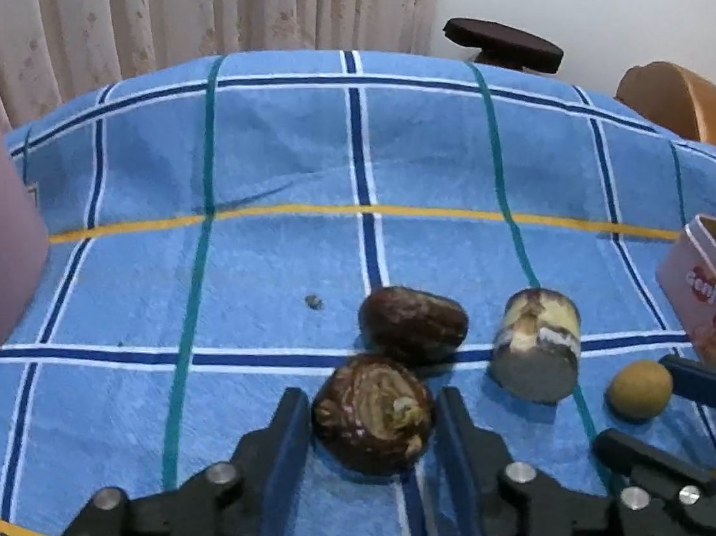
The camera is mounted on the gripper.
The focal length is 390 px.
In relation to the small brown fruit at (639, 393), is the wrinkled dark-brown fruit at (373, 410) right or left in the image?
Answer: left
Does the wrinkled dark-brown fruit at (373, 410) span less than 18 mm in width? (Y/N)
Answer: N
